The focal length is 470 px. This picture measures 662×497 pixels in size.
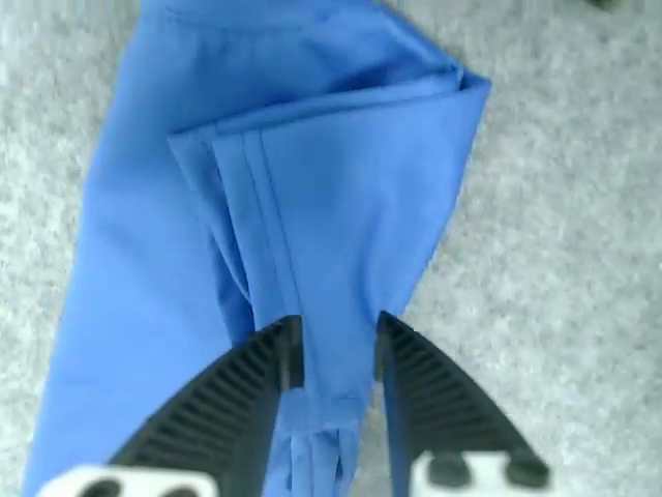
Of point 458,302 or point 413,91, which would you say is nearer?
point 413,91

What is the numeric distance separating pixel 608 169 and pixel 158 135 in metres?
0.164

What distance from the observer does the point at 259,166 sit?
0.155 m

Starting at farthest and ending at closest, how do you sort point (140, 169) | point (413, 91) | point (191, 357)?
1. point (191, 357)
2. point (140, 169)
3. point (413, 91)

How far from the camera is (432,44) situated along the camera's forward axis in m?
0.163

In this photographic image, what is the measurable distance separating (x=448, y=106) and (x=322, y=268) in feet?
0.222

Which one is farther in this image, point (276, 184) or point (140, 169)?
point (140, 169)

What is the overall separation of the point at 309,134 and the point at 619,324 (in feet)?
0.466

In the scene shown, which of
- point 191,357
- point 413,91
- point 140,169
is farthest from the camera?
point 191,357

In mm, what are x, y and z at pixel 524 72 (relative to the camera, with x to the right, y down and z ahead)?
(68, -62, 164)

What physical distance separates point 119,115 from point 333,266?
0.315 ft

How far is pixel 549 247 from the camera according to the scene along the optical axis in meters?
0.179

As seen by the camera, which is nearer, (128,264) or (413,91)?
(413,91)

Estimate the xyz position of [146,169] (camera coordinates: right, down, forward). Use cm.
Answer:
(-6.9, -3.0, 17.6)

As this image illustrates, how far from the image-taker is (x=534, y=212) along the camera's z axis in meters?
0.176

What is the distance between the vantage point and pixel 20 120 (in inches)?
7.14

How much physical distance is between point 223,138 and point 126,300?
8.8 centimetres

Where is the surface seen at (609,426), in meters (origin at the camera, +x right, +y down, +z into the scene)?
(0.118, 0.074, 0.198)

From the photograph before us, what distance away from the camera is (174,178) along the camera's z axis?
177 millimetres

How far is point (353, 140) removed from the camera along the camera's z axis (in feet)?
0.497

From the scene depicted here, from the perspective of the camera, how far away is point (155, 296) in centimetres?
19.6

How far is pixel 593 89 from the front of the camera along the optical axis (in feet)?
0.536

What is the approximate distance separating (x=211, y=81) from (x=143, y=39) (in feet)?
0.093
